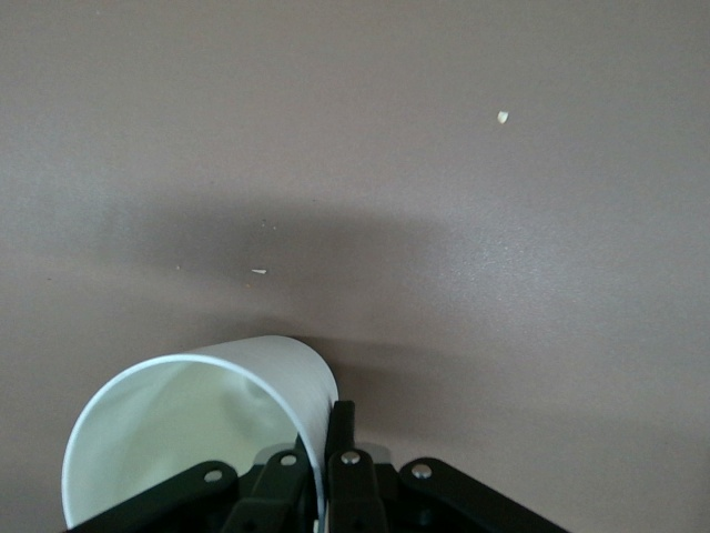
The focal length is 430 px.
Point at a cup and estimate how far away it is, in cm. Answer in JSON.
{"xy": [223, 402], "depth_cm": 19.3}
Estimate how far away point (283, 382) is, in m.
0.12
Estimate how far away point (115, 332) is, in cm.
20.2
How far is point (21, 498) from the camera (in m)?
0.21
